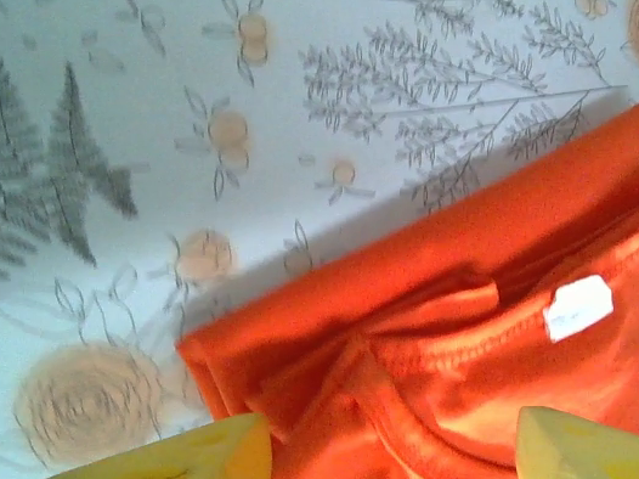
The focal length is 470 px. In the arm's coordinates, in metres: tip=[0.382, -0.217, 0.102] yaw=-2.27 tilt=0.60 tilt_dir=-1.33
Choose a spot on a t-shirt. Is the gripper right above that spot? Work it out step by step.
T-shirt: at (392, 366)
Spot straight below the gripper: (324, 377)
Gap right in the image ≈ 0.024 m
Gap up in the image ≈ 0.002 m
Image right, in the arm's axes = (cos(yaw), sin(yaw)) = (cos(-2.27), sin(-2.27)) = (-0.644, -0.765)
Image up, in the arm's axes = (-sin(yaw), cos(yaw)) = (0.765, -0.644)
Move = gap right × image right + gap up × image up = 0.024 × (-0.644, -0.765) + 0.002 × (0.765, -0.644) = (-0.014, -0.020) m
Target = tip + move = (0.382, -0.217) + (-0.014, -0.020) = (0.368, -0.237) m
Distance to move = √((-0.014)² + (-0.020)²) = 0.024 m
Lined up (within 0.02 m)? 0.024 ≥ 0.02, so no
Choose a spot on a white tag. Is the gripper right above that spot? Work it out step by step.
White tag: at (581, 303)
Spot straight below the gripper: (324, 377)
Gap right in the image ≈ 0.088 m
Gap up in the image ≈ 0.019 m
Image right, in the arm's axes = (cos(yaw), sin(yaw)) = (cos(-2.27), sin(-2.27)) = (-0.644, -0.765)
Image up, in the arm's axes = (-sin(yaw), cos(yaw)) = (0.765, -0.644)
Move = gap right × image right + gap up × image up = 0.088 × (-0.644, -0.765) + 0.019 × (0.765, -0.644) = (-0.042, -0.080) m
Target = tip + move = (0.382, -0.217) + (-0.042, -0.080) = (0.340, -0.297) m
Distance to move = √((-0.042)² + (-0.080)²) = 0.090 m
Lined up (within 0.02 m)? 0.090 ≥ 0.02, so no
